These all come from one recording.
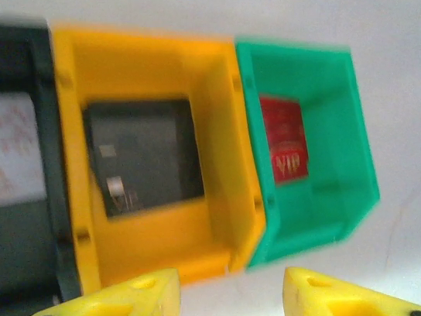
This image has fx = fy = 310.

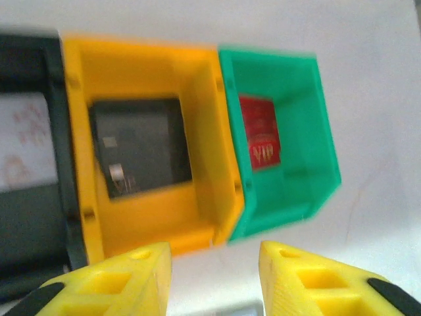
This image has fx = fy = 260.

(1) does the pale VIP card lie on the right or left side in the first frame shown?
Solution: left
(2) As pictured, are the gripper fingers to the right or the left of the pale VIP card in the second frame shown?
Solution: right
